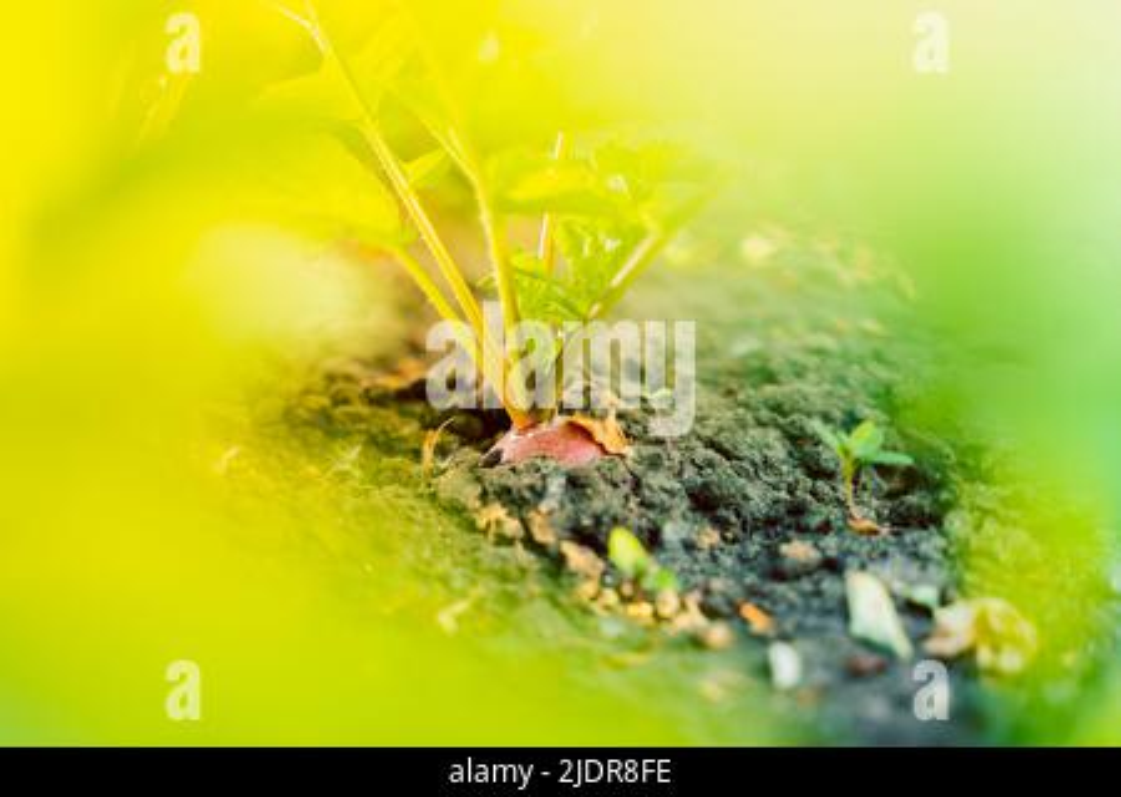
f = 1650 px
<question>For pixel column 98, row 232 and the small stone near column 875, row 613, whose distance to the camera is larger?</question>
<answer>pixel column 98, row 232</answer>
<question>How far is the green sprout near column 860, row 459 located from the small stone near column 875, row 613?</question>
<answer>~7.7 cm</answer>
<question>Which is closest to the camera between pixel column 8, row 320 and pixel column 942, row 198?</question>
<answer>pixel column 8, row 320</answer>
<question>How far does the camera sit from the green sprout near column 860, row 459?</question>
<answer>~53.3 cm</answer>
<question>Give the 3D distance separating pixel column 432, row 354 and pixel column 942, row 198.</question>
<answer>~21.8 cm</answer>
